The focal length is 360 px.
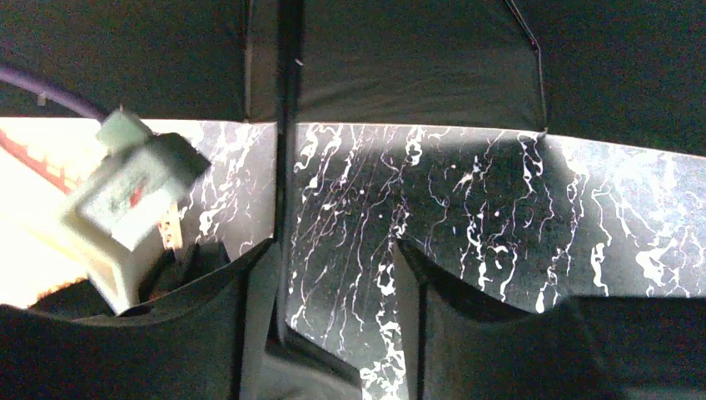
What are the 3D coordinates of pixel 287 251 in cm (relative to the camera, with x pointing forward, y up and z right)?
(52.0, -6.8, -9.5)

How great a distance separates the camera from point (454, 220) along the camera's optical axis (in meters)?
0.48

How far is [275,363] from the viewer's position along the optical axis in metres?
0.17

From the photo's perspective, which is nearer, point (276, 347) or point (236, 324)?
point (236, 324)

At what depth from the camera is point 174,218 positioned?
0.60 metres

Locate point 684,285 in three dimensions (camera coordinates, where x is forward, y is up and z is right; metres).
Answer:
(0.392, -0.090, 0.364)

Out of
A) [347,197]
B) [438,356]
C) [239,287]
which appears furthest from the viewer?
[347,197]

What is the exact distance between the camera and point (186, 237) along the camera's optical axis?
582 millimetres

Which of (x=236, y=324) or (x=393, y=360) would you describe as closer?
(x=236, y=324)

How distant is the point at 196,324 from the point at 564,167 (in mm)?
516

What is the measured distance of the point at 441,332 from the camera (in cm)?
6.7

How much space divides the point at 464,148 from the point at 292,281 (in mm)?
311

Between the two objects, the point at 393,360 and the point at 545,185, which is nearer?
the point at 393,360

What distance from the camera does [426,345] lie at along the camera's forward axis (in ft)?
0.25

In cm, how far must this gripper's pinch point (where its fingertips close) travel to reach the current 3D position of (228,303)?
6.9

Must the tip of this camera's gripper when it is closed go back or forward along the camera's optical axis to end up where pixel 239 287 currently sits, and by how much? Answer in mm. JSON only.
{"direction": "back", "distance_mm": 56}

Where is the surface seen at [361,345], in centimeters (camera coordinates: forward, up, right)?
(45.2, -17.7, 1.0)

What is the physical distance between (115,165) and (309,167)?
1.454 feet

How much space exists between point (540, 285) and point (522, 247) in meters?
0.05

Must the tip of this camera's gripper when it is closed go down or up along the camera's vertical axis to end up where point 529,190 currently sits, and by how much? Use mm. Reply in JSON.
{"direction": "up", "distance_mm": 35}

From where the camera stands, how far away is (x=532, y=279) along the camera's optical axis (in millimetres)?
433

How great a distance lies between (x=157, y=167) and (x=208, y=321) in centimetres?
8.9

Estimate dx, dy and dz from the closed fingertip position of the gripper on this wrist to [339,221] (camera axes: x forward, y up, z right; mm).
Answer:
(377, -8, -13)

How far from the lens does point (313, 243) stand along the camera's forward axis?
0.52 metres

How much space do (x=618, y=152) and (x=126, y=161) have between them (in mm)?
546

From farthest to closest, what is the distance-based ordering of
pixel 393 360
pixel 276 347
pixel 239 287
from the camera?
pixel 393 360 > pixel 276 347 > pixel 239 287

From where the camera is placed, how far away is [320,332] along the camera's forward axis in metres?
0.47
